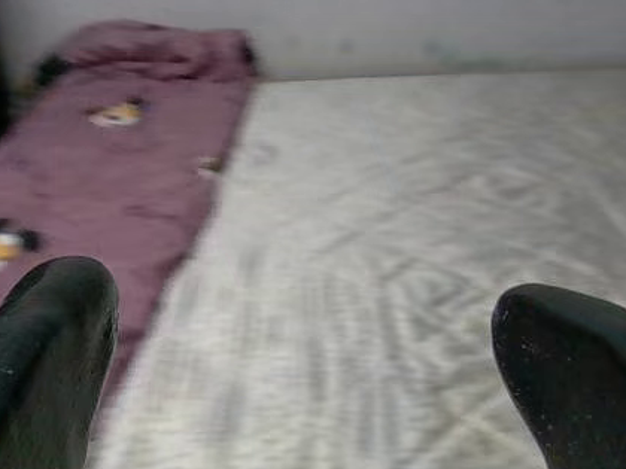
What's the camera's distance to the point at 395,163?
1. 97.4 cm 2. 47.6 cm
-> 1.
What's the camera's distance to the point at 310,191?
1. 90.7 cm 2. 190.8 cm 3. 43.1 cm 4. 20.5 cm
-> 1.
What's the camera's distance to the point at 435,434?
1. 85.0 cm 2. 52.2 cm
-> 2.
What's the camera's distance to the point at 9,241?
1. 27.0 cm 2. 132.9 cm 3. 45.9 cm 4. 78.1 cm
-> 4.
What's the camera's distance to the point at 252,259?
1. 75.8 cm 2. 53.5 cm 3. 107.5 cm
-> 1.
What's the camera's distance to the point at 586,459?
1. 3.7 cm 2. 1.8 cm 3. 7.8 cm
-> 3.
